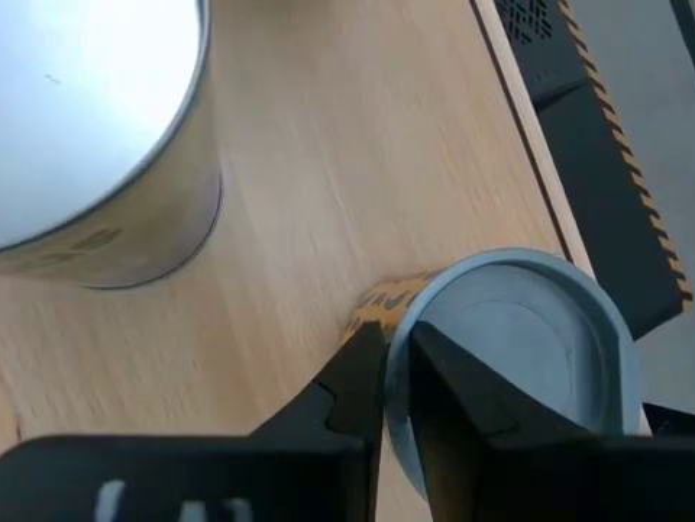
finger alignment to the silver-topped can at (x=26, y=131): Left: 51 millimeters, then up: 51 millimeters
